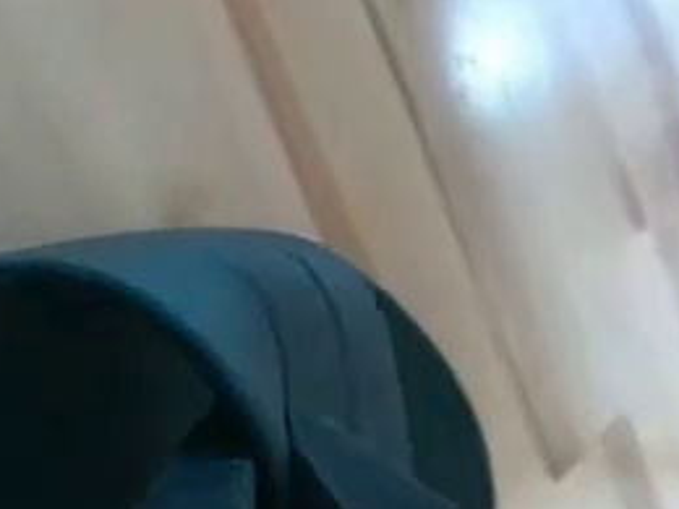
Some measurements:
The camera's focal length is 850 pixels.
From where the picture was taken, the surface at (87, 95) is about 171 millimeters away.
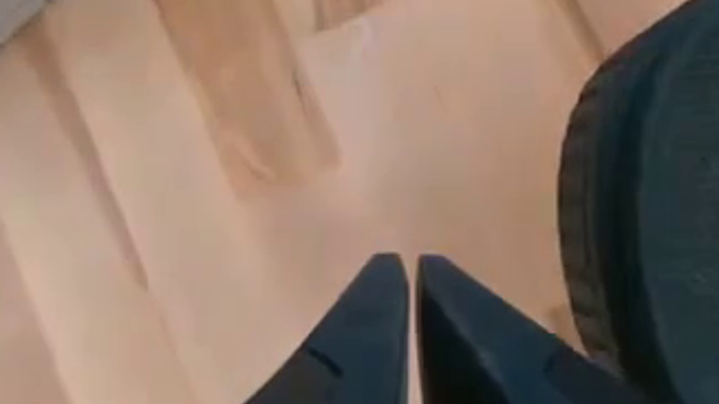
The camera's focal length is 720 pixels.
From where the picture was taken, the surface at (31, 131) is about 286 millimeters away.
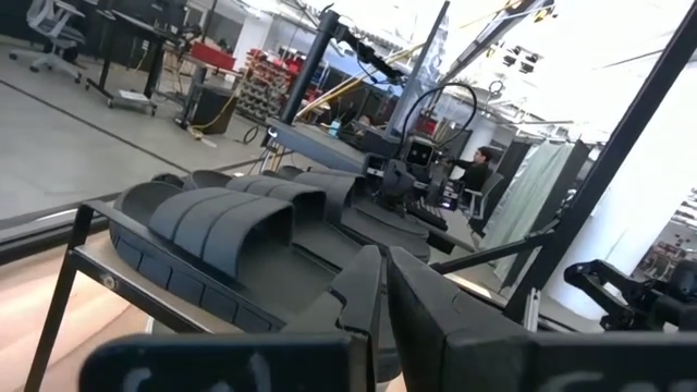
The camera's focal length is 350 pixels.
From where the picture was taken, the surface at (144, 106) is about 3624 millimeters away.
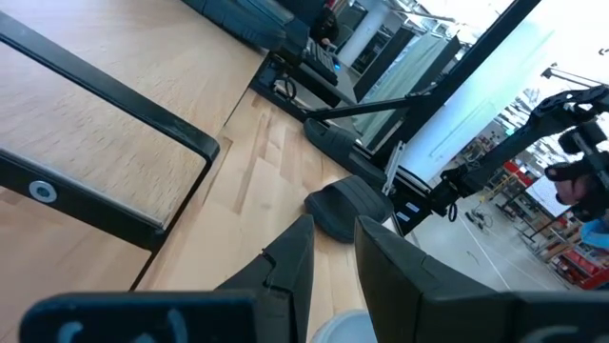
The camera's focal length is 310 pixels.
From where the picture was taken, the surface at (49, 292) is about 185 millimeters away.
